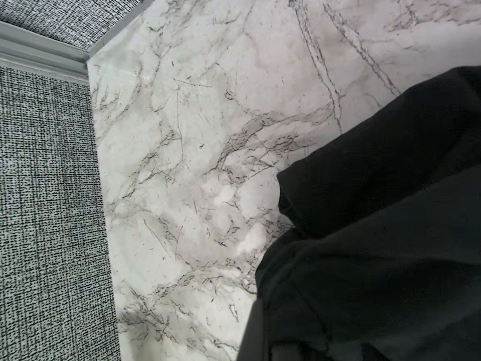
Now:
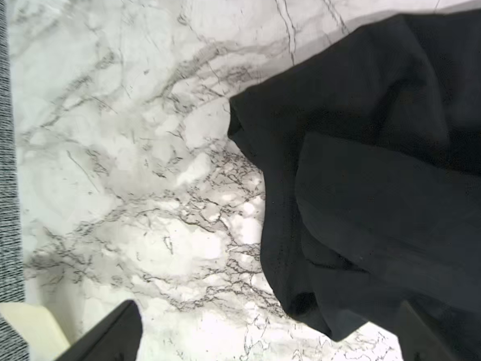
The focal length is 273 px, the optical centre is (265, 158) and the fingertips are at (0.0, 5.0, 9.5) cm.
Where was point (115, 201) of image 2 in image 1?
[184, 267]
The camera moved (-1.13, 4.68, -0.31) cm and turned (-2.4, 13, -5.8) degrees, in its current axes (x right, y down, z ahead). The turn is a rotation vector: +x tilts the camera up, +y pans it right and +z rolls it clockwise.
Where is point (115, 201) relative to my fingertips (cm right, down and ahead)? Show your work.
Match in image 1: (184, 267)
Lens distortion: small, but non-square pixels can throw off triangulation
Depth ≈ 28.1 cm
Right of the camera ≈ -15.5 cm
Down from the camera ≈ 4.2 cm
Offset = (right, down, depth) − fingertips = (-15.5, 4.2, 28.1) − (0.0, 5.0, 9.5) = (-15.5, -0.8, 18.6) cm
Would the fingertips close on that exact spot? no
